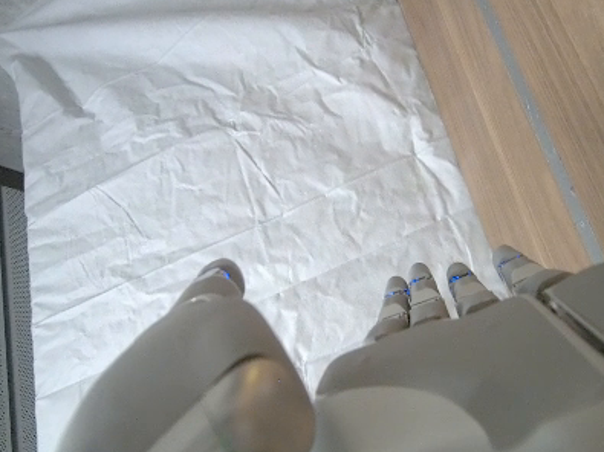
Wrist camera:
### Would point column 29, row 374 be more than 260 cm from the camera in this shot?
No.

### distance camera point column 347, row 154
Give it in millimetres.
594

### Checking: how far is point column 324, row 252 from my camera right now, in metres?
0.568

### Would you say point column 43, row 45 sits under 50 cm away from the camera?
No.

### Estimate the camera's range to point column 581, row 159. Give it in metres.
0.210

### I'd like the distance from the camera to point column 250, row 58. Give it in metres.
0.698

